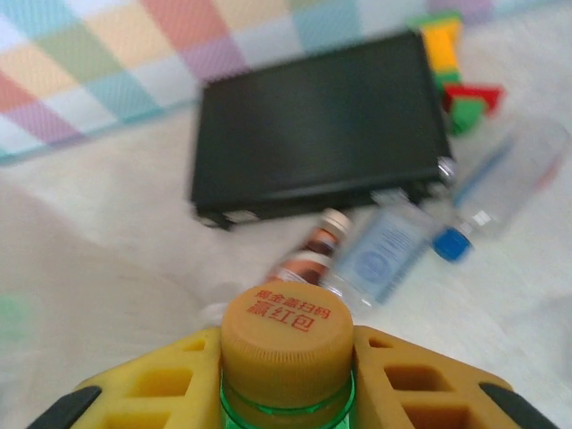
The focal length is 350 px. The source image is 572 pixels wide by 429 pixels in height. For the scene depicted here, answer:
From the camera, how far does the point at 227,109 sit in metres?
0.454

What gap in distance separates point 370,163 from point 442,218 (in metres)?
0.103

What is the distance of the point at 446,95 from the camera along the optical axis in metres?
0.409

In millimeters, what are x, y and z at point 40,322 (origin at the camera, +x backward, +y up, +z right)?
(-186, -58, -132)

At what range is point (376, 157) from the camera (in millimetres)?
365

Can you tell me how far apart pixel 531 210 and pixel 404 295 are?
0.516ft

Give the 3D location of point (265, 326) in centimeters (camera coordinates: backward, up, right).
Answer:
(-7.7, -2.4, -0.4)

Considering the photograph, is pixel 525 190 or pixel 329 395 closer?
pixel 329 395

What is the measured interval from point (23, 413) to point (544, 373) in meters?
0.381

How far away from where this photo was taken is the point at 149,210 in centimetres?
51.7

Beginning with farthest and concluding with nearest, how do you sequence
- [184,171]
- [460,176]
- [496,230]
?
[184,171] > [460,176] > [496,230]

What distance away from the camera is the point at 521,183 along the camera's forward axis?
37.4cm

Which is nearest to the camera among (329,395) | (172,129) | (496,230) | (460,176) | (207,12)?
(329,395)

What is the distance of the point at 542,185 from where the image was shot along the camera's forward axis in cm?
36.8

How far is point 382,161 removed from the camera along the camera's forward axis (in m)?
0.362

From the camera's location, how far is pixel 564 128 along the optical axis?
0.384 meters

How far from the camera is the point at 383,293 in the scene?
0.325 meters

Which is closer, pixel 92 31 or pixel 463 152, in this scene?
pixel 463 152

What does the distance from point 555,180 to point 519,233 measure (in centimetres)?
7.0

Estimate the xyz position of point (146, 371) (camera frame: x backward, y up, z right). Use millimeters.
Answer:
(-69, -31, -28)

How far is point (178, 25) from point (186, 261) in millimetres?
319

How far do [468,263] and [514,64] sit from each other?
0.262 meters
